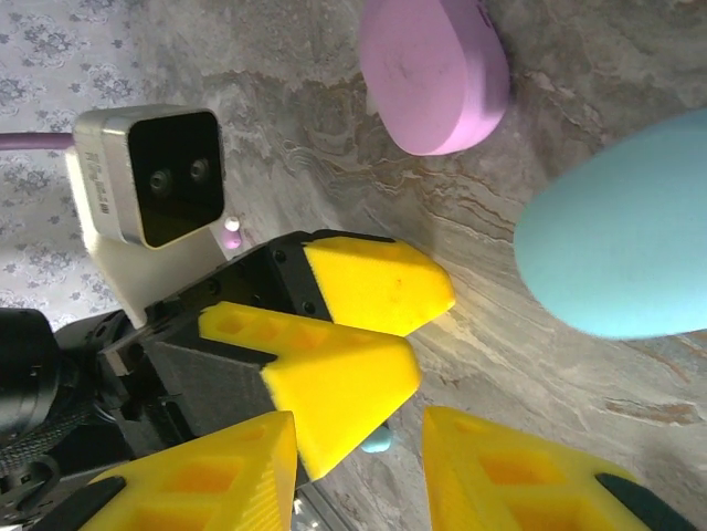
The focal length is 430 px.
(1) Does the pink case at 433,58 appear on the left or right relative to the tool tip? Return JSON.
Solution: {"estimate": "right"}
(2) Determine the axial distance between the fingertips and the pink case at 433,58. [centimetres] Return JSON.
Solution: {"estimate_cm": 6.6}
